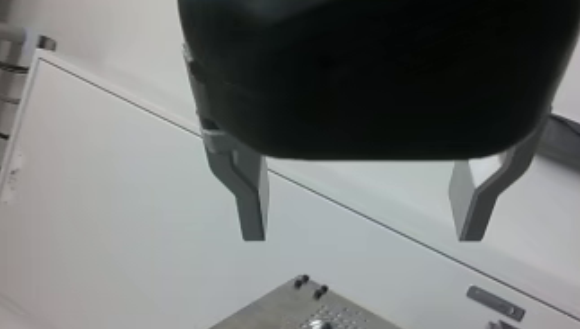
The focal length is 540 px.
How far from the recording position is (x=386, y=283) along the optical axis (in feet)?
3.825

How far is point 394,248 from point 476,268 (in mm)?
175

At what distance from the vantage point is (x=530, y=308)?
1.060 metres

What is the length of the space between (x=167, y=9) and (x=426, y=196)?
0.950 meters

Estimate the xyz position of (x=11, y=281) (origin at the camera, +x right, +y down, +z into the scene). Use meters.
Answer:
(-0.763, 0.322, 1.533)

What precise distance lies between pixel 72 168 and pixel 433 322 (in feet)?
3.227

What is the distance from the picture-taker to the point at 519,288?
1.067 meters

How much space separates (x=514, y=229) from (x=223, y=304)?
728mm

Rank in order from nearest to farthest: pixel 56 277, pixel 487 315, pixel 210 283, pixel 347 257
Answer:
1. pixel 487 315
2. pixel 347 257
3. pixel 210 283
4. pixel 56 277

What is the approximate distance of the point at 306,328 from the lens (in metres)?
0.598

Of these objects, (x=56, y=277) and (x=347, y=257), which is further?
(x=56, y=277)

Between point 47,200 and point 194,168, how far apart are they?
0.449m

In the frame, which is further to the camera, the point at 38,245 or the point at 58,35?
the point at 58,35

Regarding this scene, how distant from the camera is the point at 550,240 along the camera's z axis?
1261 mm

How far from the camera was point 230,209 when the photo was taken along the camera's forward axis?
1.300 metres

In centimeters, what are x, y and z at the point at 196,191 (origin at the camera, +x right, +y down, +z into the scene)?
(-22.5, 6.6, 133.2)

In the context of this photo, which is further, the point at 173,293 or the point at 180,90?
the point at 180,90

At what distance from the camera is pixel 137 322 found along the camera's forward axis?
1.401 metres

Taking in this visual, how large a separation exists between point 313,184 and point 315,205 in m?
0.051

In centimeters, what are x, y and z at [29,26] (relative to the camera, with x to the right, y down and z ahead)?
(-84.1, -44.5, 186.3)

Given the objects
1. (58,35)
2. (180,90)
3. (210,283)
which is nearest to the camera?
(210,283)

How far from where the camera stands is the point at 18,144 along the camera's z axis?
151.9 centimetres

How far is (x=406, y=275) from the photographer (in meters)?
1.150
